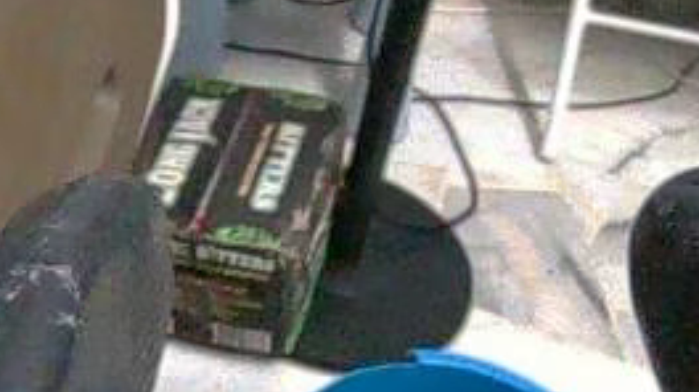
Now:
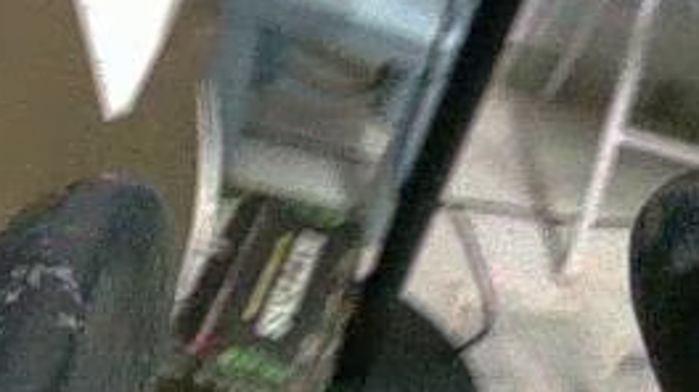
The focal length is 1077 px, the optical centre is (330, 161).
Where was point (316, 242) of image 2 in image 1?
[300, 127]
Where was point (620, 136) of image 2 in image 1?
[587, 15]
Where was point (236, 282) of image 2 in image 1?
[228, 164]
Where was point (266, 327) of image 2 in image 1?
[258, 202]
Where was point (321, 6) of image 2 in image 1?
out of view
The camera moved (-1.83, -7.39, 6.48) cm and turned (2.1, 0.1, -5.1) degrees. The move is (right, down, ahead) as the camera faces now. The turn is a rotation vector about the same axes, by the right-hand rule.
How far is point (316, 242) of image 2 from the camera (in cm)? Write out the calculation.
In image 1: (300, 127)
Lens distortion: small
With the camera's turn undone = (300, 127) rotated by (-2.1, -0.1, 5.1) degrees = (300, 164)
Parallax in y = 164 - 242 = -78 px
Pixels from centre = 164 - 161 = 3 px
Depth = (focal length * move down - pixels from centre * move ahead) / parallax = (1077 * (-7.39) - 3 * 6.48) / (-78) = (-7959.03 - 19.44) / (-78) = -7978.47 / (-78) = 102.3 cm
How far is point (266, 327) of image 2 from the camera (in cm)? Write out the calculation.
In image 1: (258, 202)
Lens distortion: small
With the camera's turn undone = (258, 202) rotated by (-2.1, -0.1, 5.1) degrees = (251, 235)
Parallax in y = 235 - 327 = -92 px
Pixels from centre = 235 - 161 = 74 px
Depth = (focal length * move down - pixels from centre * move ahead) / parallax = (1077 * (-7.39) - 74 * 6.48) / (-92) = (-7959.03 - 479.52) / (-92) = -8438.55 / (-92) = 91.7 cm
